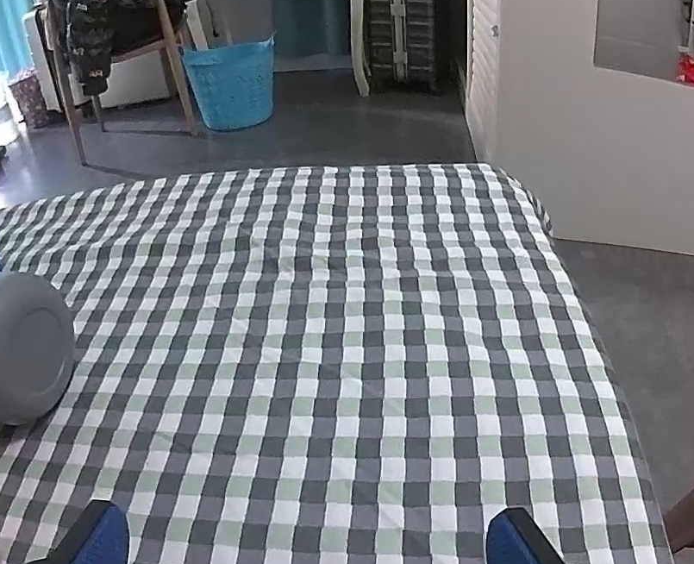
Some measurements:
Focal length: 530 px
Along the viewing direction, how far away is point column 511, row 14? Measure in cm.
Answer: about 93.8 centimeters
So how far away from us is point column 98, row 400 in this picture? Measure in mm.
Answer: about 223 millimeters
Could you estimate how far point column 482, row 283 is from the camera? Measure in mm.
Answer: about 276 millimeters
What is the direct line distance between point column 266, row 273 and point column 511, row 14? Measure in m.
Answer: about 0.920 meters
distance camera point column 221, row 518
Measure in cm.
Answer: about 17.4 centimeters
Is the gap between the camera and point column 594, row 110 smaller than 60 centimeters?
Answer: no
